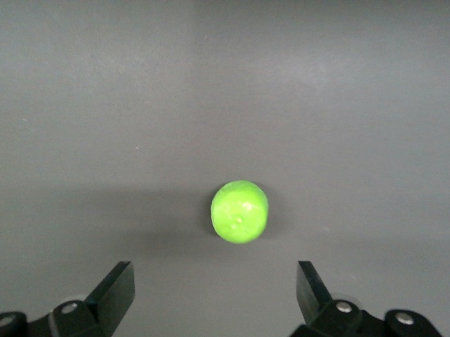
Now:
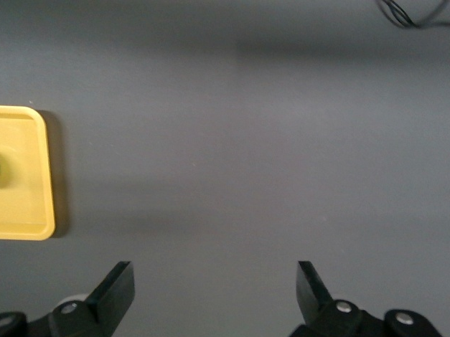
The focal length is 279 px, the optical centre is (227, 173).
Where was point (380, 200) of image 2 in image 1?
[409, 204]
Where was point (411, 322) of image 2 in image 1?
on the gripper
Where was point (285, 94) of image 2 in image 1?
[267, 45]
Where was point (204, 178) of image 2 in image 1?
[152, 168]
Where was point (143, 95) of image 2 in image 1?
[66, 47]
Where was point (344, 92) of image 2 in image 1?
[356, 41]
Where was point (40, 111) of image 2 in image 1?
out of view
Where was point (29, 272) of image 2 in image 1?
out of view
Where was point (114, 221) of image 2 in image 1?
[32, 228]
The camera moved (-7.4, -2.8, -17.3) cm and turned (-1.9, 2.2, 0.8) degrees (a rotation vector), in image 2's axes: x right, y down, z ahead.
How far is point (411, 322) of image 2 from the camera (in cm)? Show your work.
Same point in image 1: it moves with the camera, so can't triangulate
Estimated depth ≈ 9.2 cm
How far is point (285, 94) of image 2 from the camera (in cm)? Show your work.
Same point in image 1: (267, 45)
Lens distortion: small
Corrected for the turn = (267, 45) rotated by (1.9, -2.2, -0.8) degrees = (255, 34)
Parallax in y = 34 - 94 = -60 px
Pixels from centre = 34 - 173 = -139 px
Depth = (focal length · move down - pixels from centre · move ahead) / parallax = (279 · (-2.8) - (-139) · (-17.3)) / (-60) = (-781.2 - 2404.7) / (-60) = -3185.9 / (-60) = 53.1 cm
